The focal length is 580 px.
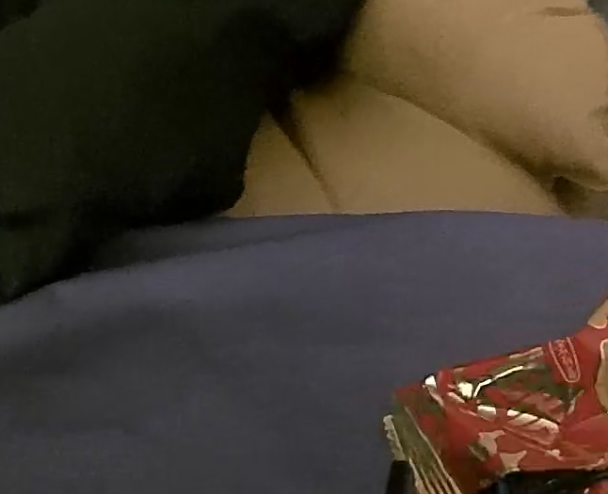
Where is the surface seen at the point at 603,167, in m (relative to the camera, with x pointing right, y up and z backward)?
(0.212, 0.064, -0.377)

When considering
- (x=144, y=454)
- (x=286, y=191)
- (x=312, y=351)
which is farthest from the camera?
(x=286, y=191)

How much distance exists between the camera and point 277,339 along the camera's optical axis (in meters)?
0.237

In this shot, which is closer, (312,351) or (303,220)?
(312,351)

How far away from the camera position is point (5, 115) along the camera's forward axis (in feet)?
0.796

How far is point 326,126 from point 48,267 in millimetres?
275

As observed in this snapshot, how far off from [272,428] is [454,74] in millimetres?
327

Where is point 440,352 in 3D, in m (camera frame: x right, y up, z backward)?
(0.057, -0.044, -0.235)

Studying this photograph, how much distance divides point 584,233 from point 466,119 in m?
0.154

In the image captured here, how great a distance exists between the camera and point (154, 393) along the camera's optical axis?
0.699ft

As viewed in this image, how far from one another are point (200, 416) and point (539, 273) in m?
0.182

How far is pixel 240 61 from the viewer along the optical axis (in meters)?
0.321

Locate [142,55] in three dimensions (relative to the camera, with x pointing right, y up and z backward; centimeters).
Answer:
(-8.5, 9.7, -27.6)

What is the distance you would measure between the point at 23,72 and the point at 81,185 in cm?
7.2

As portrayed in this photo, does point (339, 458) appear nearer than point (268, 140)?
Yes

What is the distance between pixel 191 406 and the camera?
0.688 ft

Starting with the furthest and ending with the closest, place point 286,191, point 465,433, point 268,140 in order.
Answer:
1. point 268,140
2. point 286,191
3. point 465,433

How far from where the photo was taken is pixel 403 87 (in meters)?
0.471

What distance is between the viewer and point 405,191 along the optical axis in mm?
395

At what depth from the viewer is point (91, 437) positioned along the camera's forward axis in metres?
0.197

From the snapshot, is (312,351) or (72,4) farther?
(72,4)

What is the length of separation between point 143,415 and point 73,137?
128 mm

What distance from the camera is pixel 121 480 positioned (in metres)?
0.184
